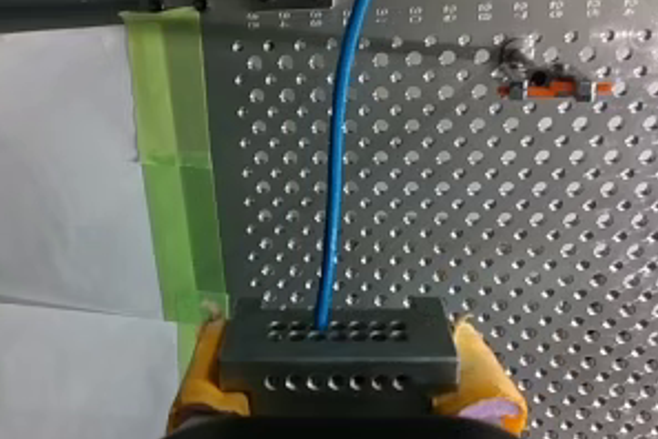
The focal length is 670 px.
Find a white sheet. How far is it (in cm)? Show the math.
Pixel: (1, 207)
Endpoints: (7, 36), (7, 300)
Size in pixels = 300 - 36 = 264 px
Actual size ≈ 19.9 cm
Distance from the camera = focal length · actual size / size in pixels = 670 · 19.9 / 264 = 50.5 cm
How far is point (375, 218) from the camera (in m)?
0.446
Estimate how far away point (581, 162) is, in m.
0.410
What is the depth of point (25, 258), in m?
0.505
